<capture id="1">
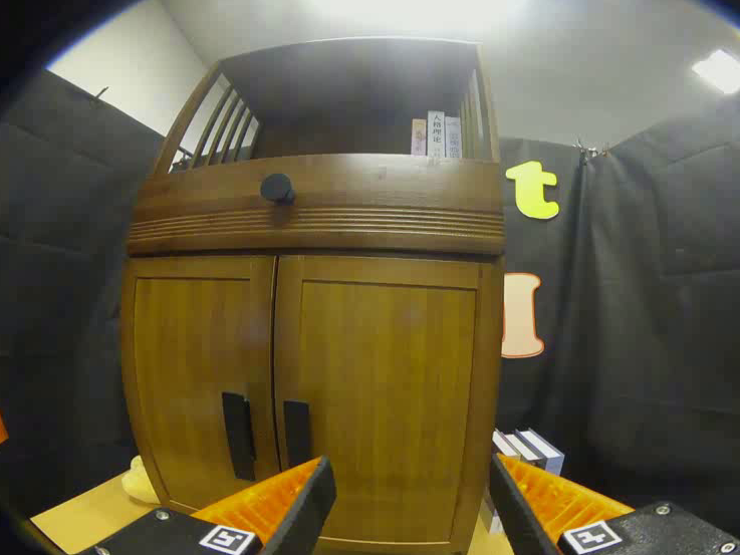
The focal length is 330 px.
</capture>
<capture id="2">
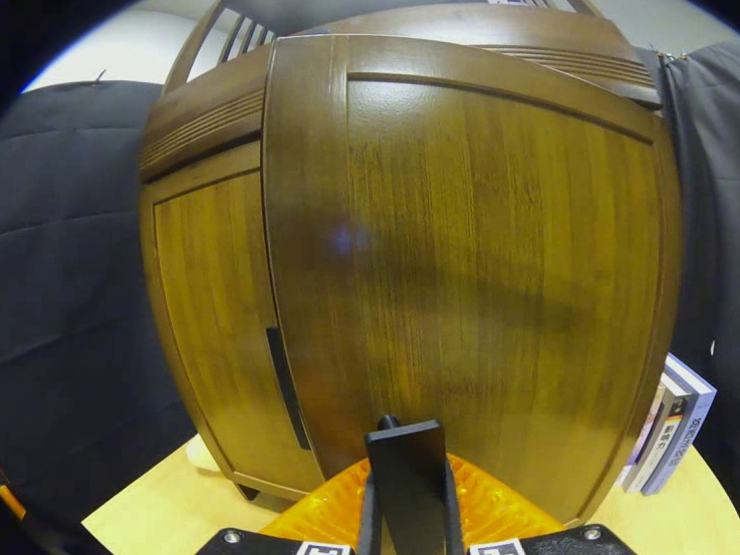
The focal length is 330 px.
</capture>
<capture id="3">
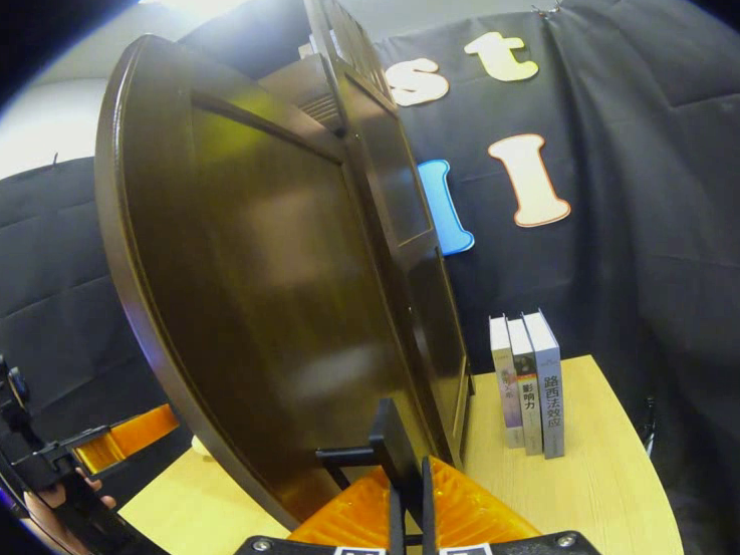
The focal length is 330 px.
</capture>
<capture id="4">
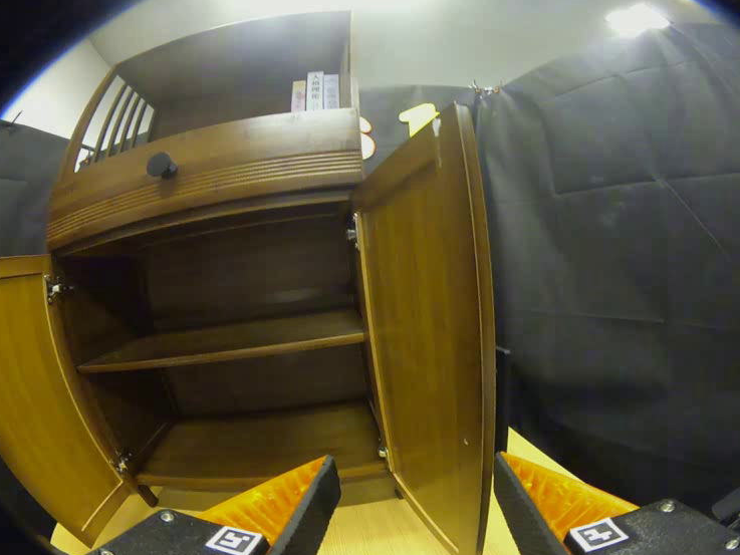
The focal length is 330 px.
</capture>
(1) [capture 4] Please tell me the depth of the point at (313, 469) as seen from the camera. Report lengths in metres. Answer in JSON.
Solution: {"estimate_m": 0.121}
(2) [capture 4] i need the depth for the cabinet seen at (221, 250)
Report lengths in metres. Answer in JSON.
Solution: {"estimate_m": 0.671}
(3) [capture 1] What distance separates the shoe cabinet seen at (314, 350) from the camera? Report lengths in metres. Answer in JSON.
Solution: {"estimate_m": 0.370}
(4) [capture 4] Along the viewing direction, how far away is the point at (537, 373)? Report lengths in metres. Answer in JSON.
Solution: {"estimate_m": 0.817}
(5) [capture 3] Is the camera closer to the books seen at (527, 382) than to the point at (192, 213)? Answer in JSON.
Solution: {"estimate": false}
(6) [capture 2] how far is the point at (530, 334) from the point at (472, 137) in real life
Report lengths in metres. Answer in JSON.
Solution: {"estimate_m": 0.116}
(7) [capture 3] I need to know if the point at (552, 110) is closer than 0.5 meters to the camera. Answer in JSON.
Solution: {"estimate": false}
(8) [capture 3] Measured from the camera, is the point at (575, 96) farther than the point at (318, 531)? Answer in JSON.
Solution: {"estimate": true}
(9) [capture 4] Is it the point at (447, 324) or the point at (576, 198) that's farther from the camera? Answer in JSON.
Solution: {"estimate": "point at (576, 198)"}
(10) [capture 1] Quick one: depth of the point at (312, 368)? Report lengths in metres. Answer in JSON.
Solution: {"estimate_m": 0.368}
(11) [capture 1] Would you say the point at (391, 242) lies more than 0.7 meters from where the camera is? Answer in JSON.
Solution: {"estimate": false}
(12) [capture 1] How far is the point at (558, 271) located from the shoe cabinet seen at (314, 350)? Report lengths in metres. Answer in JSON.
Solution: {"estimate_m": 0.948}
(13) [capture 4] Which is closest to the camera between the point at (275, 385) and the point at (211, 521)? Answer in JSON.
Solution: {"estimate": "point at (211, 521)"}
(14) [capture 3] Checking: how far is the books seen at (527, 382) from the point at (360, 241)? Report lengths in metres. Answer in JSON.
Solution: {"estimate_m": 0.320}
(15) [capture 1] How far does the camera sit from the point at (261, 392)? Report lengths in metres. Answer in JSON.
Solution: {"estimate_m": 0.367}
